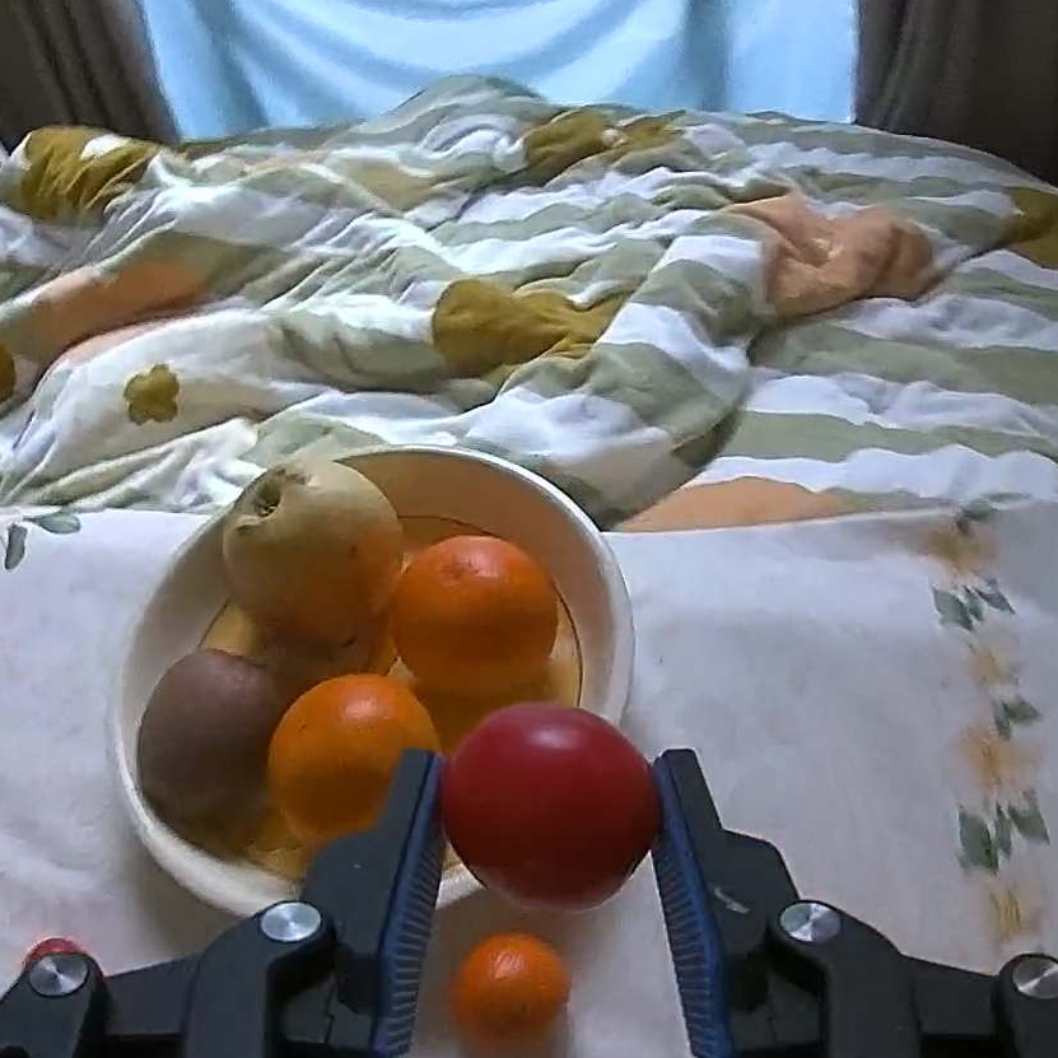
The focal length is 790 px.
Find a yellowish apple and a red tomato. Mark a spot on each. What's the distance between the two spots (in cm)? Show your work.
Yellowish apple: pixel (310, 550), depth ~ 26.9 cm
Red tomato: pixel (549, 807), depth ~ 10.0 cm
Gap across the image ~ 9.2 cm
Depth gap = 26.9 - 10.0 = 16.9 cm
Total distance = sqrt(gap across the image**2 + depth gap**2) = sqrt(9.2**2 + 16.9**2) = 19.2 cm
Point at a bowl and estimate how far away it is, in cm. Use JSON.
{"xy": [606, 563], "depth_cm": 27.9}
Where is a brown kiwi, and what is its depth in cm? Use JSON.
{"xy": [208, 735], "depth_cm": 24.3}
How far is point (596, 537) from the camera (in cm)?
28.6
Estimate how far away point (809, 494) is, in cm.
52.6
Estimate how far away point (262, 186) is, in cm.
81.7
